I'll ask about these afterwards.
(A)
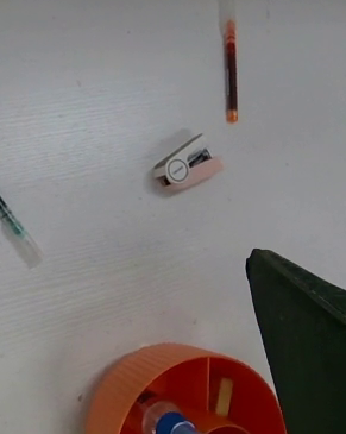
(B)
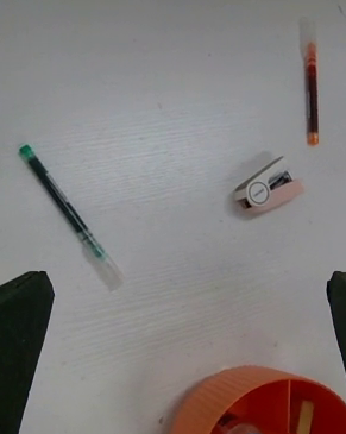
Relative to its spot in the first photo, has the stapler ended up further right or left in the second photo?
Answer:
Right
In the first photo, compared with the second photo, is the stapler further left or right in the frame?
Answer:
Left
